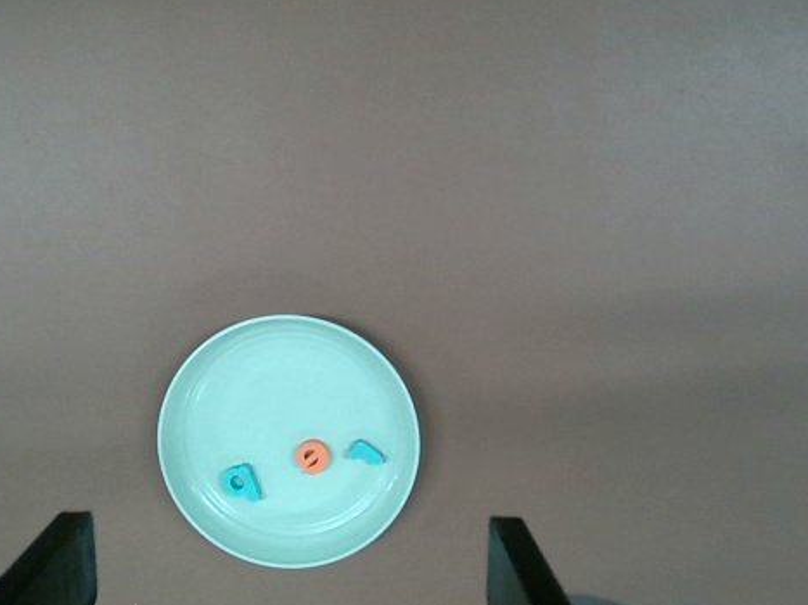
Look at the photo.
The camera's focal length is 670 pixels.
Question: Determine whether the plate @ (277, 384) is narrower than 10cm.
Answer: no

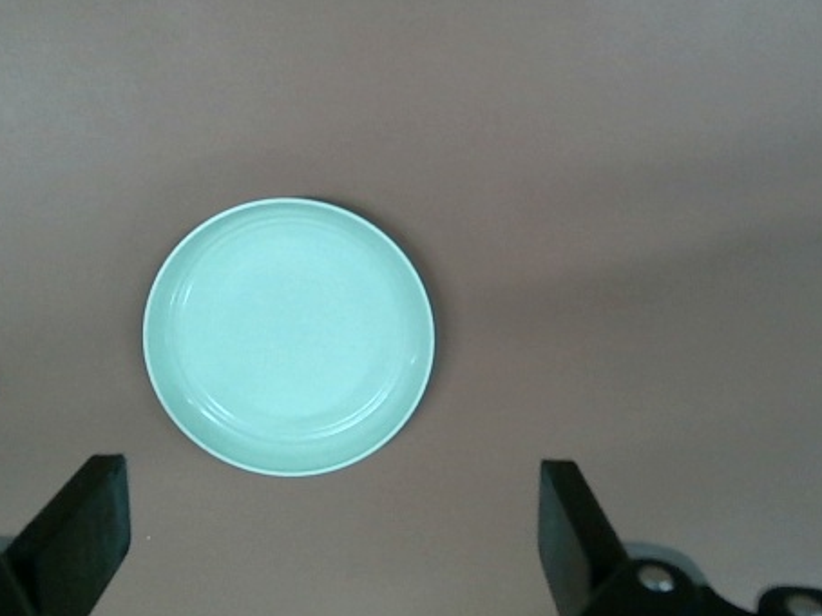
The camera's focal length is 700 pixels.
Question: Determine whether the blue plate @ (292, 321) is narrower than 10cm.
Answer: no

